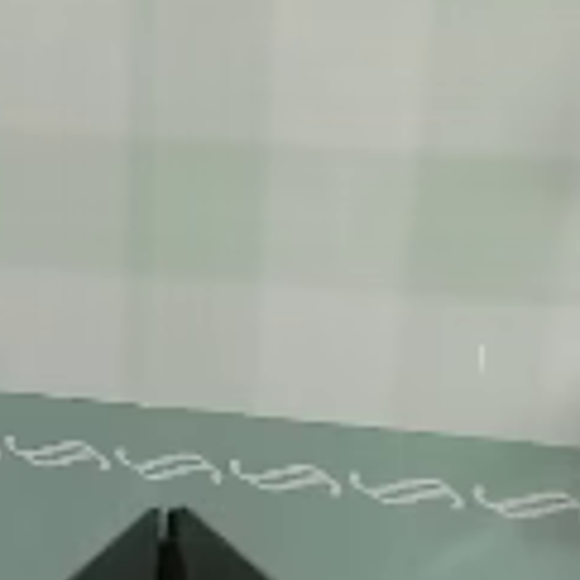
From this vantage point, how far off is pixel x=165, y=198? 32.3 cm, roughly.
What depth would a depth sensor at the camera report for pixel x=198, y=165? I'd estimate 31.9 cm.
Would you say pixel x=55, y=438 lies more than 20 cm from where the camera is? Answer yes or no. yes
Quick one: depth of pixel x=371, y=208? Approximately 32.0 cm.
